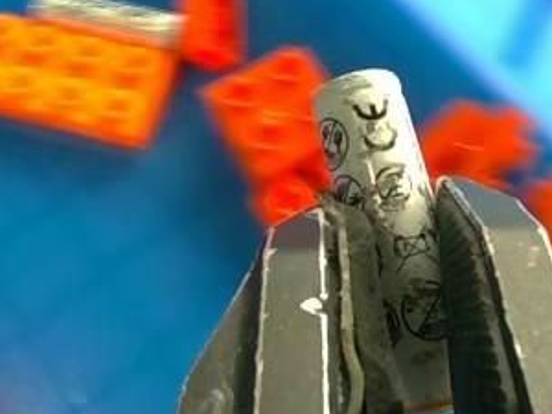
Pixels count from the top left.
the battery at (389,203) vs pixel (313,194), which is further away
Pixel (313,194)

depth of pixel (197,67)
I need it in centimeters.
~22.8 cm

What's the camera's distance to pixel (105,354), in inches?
~7.7 in

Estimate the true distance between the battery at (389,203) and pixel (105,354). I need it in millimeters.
~120 mm

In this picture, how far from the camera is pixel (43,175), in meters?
~0.218 m

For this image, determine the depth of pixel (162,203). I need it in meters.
~0.213 m

